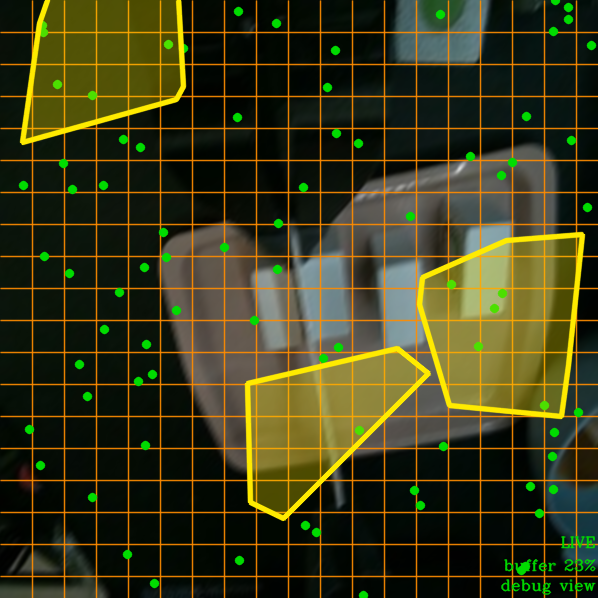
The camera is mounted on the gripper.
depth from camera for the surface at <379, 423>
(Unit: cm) around 25.1 centimeters
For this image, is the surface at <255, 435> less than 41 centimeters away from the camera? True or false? true
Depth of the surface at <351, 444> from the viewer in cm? around 24.9 centimeters
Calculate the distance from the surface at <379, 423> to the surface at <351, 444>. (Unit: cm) around 2.2 centimeters
